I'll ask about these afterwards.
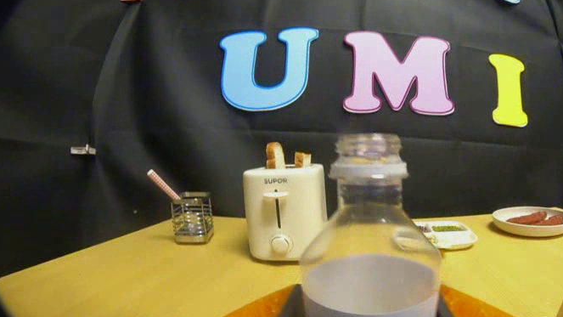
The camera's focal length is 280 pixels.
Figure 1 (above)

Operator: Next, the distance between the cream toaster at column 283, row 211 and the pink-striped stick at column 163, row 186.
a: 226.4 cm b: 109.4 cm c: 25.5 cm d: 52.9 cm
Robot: c
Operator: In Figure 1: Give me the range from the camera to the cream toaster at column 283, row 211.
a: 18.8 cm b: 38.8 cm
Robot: b
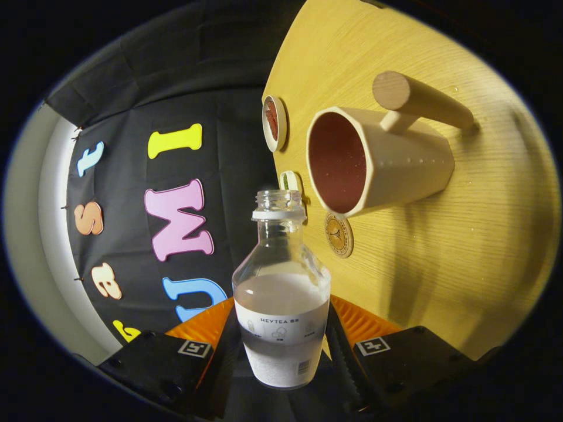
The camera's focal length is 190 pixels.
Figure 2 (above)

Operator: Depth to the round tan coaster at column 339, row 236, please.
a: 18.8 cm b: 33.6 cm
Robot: b
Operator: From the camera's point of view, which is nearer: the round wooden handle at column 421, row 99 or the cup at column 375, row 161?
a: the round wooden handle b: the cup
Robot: a
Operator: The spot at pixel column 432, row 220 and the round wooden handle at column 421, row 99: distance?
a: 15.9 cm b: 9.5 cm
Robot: a
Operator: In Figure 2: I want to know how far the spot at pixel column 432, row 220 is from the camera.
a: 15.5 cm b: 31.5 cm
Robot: a
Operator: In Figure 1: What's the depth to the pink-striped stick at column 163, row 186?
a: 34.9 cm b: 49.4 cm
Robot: b
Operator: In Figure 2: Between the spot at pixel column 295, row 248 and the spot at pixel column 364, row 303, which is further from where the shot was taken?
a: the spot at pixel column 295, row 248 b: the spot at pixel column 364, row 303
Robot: b
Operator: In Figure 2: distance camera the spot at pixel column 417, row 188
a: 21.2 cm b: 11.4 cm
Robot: b
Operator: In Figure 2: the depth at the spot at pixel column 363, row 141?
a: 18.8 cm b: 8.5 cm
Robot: b
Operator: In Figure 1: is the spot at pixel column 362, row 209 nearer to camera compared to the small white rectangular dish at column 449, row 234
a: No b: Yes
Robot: b
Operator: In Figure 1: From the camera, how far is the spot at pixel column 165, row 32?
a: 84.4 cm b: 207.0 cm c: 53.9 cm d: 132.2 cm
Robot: a
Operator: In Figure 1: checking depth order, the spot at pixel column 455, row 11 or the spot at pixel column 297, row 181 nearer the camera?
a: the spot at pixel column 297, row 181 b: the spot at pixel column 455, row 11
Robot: a
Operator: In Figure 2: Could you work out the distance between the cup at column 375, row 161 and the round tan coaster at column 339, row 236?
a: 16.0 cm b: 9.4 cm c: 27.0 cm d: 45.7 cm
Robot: c
